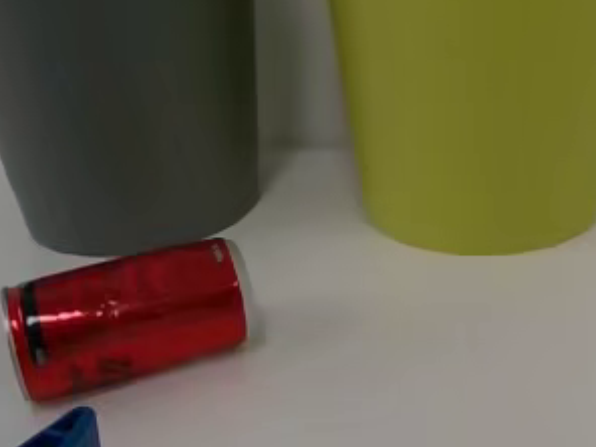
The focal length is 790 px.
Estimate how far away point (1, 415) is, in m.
0.35
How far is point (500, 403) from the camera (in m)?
0.34
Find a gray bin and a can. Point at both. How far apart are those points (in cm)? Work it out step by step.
Gray bin: pixel (111, 45), depth ≈ 42.6 cm
Can: pixel (91, 327), depth ≈ 33.9 cm
Offset in the image plane ≈ 14.0 cm
Depth offset = 42.6 - 33.9 = 8.7 cm
Distance = √(offset in the image plane² + depth offset²) = √(14.0² + 8.7²) = 16.5 cm
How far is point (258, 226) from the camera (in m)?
0.51
